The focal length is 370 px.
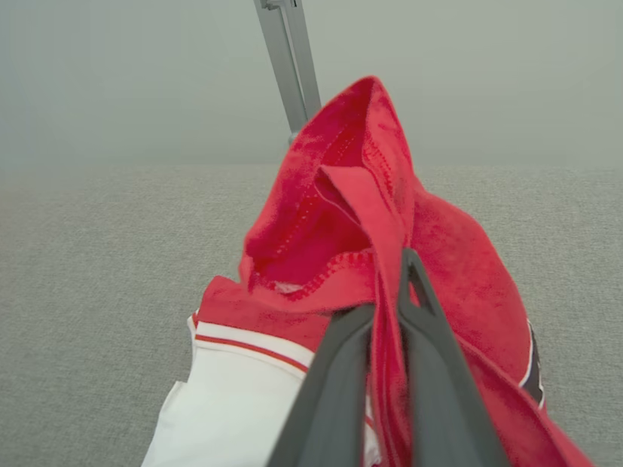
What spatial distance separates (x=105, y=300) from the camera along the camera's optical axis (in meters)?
0.35

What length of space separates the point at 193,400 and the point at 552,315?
0.844ft

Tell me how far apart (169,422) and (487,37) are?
64.9 cm

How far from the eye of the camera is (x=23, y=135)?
3.127 feet

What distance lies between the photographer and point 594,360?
0.22 metres

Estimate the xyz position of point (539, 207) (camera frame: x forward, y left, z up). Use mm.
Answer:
(335, -224, 25)

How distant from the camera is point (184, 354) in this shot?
0.29 metres

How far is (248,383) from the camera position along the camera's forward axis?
0.25 meters

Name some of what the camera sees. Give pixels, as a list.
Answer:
- red cloth (343, 209)

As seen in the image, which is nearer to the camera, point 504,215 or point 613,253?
point 613,253

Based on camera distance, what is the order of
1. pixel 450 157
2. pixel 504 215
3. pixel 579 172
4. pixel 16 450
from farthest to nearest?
pixel 450 157 → pixel 579 172 → pixel 504 215 → pixel 16 450

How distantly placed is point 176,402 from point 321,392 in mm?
231

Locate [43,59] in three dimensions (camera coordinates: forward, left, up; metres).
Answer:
(0.788, 0.518, 0.338)

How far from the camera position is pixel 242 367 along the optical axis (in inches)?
10.21

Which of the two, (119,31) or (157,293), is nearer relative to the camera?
(157,293)

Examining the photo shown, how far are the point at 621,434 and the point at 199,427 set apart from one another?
0.26m

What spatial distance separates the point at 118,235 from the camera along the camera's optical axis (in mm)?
415

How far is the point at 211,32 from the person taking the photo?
670 mm
